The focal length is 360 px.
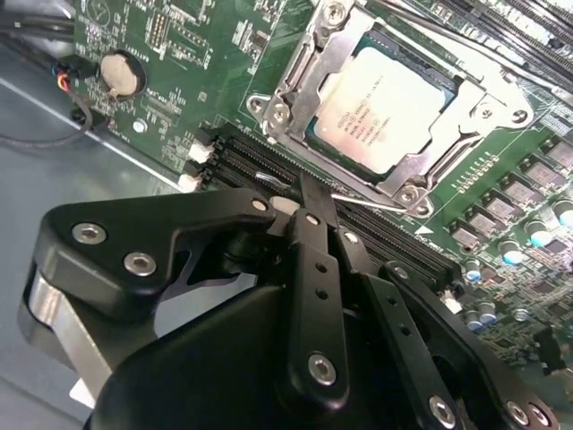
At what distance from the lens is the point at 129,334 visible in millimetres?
67

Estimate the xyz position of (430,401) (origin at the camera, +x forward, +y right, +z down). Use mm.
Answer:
(67, 28, 36)

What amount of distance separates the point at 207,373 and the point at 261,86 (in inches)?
5.25

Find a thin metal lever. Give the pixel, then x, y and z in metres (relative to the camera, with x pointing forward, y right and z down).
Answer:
(363, 202), at (0.181, 0.040, -0.005)

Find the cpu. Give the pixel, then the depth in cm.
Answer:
(387, 107), 14.4 cm

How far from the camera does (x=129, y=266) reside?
0.068 metres

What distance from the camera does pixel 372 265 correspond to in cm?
11.4

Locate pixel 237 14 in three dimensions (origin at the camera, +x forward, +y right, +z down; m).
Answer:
(0.148, -0.020, -0.083)

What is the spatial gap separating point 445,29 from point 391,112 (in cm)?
3.4

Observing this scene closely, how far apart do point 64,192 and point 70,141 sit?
3.7 cm

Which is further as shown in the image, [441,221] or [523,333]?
[523,333]

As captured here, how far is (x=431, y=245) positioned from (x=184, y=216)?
0.142 m

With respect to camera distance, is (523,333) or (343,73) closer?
(343,73)

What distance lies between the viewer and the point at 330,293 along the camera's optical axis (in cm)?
8.4

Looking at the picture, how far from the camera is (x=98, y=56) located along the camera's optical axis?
0.584ft

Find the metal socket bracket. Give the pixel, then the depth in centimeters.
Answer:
(285, 85), 15.3 centimeters

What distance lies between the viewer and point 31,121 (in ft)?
0.613

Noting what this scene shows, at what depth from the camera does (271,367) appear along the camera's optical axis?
6.7 cm

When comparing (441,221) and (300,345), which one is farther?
(441,221)

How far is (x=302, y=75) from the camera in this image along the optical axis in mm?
149
